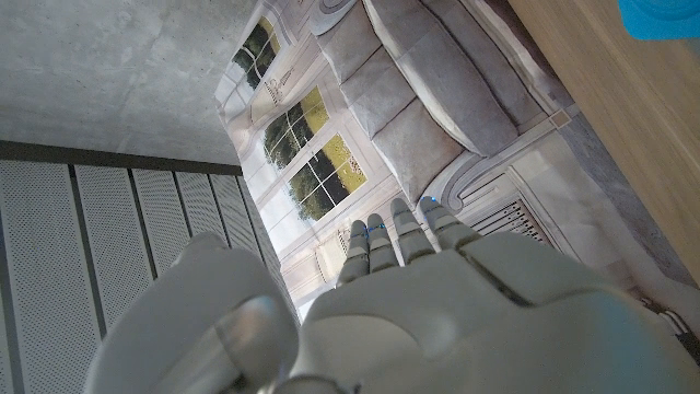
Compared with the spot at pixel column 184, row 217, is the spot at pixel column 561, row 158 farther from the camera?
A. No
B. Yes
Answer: A
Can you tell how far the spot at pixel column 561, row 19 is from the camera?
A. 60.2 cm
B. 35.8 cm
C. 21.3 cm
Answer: B
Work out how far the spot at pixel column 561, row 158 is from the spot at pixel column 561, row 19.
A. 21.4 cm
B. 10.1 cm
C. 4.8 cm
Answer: A
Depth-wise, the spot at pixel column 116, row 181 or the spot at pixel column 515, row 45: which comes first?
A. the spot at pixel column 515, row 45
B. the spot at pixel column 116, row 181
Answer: A
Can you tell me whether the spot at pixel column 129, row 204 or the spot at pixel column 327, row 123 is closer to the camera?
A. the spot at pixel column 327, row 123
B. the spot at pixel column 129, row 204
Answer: A
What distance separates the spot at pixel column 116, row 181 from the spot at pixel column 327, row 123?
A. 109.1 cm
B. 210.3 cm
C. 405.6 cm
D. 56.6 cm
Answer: A
